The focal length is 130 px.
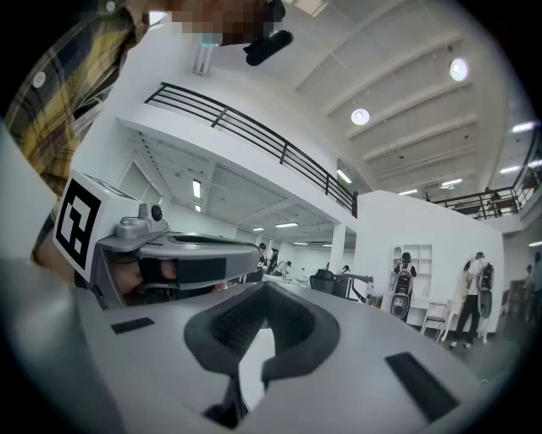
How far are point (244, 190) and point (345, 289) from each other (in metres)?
3.120

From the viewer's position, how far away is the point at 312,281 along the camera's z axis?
6.088ft

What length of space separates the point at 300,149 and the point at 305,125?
1.234 meters

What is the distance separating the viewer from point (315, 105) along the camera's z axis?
11.298ft

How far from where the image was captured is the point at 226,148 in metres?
1.874

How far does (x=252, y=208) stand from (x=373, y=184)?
18.388 ft

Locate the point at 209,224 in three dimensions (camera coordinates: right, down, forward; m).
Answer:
(-3.018, 0.299, 6.106)

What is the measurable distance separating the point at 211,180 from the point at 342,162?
17.337 feet

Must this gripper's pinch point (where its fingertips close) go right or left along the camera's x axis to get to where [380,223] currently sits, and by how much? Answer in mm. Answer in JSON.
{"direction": "right", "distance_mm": 3001}

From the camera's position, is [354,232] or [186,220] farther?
[186,220]

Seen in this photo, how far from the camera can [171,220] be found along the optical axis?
5.265m

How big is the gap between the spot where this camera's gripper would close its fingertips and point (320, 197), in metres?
2.910

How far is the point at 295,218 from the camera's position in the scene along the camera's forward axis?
13.701 feet

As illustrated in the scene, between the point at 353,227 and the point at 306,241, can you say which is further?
the point at 306,241

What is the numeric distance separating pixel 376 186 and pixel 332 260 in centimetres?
491.5

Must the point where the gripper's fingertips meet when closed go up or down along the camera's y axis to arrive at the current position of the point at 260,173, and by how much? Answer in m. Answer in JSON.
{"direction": "up", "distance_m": 0.822}

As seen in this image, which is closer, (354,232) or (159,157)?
(159,157)

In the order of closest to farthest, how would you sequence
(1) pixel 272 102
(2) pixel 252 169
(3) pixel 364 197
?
(2) pixel 252 169
(1) pixel 272 102
(3) pixel 364 197

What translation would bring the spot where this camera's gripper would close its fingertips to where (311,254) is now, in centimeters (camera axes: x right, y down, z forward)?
(213.2, 180.1, 608.8)

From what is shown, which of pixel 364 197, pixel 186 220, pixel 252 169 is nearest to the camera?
pixel 252 169

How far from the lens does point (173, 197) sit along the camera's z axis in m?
4.994

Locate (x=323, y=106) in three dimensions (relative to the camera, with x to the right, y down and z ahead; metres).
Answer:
(1.883, -3.867, 3.381)

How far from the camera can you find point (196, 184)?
106.80 inches

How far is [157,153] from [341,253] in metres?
5.049

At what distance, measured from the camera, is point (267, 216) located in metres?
4.561

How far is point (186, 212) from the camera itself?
18.536 feet

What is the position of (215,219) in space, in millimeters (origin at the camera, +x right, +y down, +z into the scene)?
(-2763, 87, 6268)
